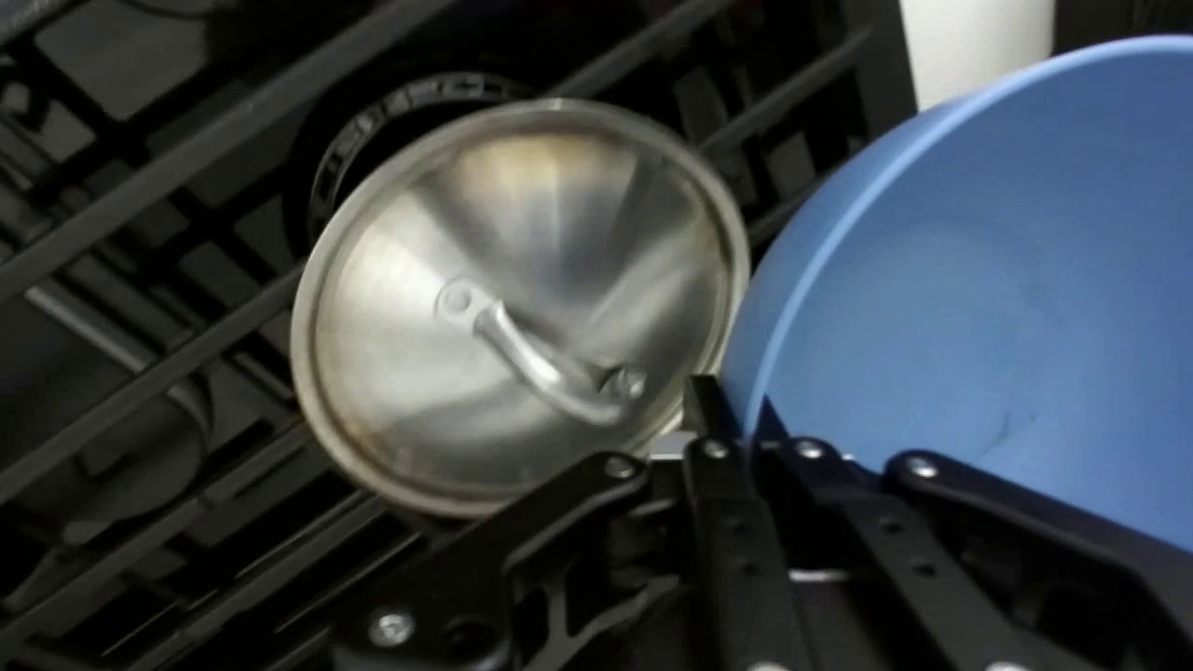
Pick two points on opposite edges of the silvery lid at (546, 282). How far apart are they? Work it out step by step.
Physical size ≈ 18.3 cm
Edge pixels: (299, 399), (730, 197)
Apparent size = √((730 − 299)² + (399 − 197)²) = 476 px
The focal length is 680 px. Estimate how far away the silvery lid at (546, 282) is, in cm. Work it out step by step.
Depth = focal length × physical size ÷ apparent size = 680 × 18.3 ÷ 476 = 26.1 cm
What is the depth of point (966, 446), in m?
0.224
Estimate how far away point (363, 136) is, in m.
0.278
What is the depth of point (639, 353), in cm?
29.1
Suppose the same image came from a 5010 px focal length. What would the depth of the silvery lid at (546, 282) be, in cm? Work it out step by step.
Depth = focal length × physical size ÷ apparent size = 5010 × 18.3 ÷ 476 = 192.6 cm
